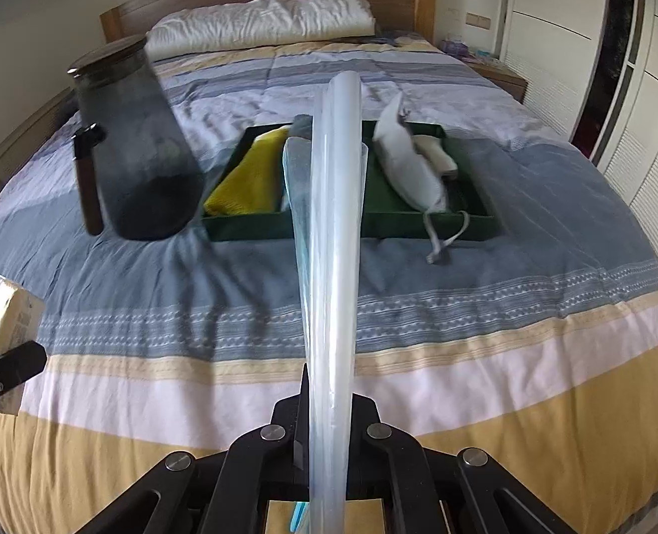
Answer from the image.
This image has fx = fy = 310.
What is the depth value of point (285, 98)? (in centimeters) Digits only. 61.9
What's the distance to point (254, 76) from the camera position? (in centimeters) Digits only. 78.9
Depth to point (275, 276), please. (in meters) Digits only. 0.314
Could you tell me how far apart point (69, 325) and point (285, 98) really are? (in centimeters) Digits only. 60.5
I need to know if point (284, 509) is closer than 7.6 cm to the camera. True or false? false
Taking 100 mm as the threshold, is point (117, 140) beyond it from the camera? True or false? true
